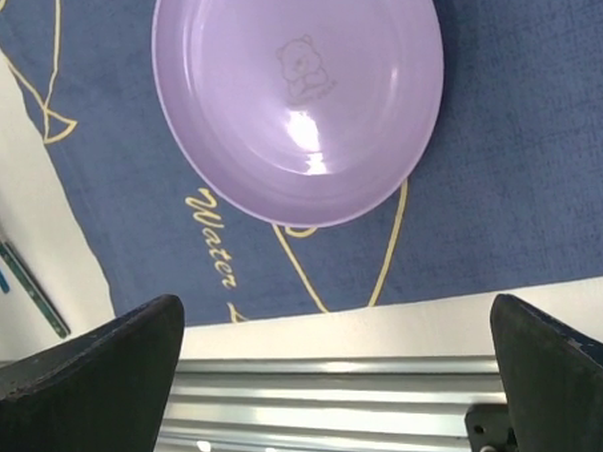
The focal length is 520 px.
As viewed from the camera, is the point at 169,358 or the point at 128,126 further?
the point at 128,126

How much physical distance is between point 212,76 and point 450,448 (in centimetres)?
32.4

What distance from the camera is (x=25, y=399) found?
8.0 centimetres

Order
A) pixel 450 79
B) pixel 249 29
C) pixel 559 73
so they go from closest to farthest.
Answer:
pixel 559 73
pixel 450 79
pixel 249 29

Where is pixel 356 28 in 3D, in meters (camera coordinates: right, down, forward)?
(0.033, -0.117, 0.309)

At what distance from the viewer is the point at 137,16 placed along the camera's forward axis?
38.5 cm

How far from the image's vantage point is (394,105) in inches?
12.22

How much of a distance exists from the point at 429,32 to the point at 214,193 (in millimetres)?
203

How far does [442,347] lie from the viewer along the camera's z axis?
0.359m

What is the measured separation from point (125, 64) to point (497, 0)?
0.270 metres

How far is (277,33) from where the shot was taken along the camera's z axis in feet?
1.098

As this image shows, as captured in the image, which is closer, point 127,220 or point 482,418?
point 482,418

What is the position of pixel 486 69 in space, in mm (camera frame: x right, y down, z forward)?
(103, -87, 283)

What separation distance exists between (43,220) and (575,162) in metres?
0.471

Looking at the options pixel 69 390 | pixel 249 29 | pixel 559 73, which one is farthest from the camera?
pixel 249 29

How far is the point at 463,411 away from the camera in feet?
1.212

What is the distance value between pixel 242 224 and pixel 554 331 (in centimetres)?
31.5

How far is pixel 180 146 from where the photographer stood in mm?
374

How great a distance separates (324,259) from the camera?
379 mm

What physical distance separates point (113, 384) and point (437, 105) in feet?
0.743

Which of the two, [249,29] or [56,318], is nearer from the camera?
[249,29]

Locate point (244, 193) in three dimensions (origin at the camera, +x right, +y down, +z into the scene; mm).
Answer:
(-39, -23, 369)

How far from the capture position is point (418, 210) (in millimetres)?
332
